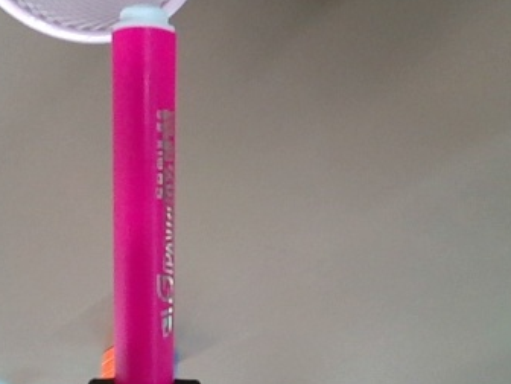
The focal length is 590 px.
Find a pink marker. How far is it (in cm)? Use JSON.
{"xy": [142, 40], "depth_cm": 12.8}
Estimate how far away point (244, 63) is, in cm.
35.7
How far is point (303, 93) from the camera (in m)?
0.38
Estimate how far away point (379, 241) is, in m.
0.49
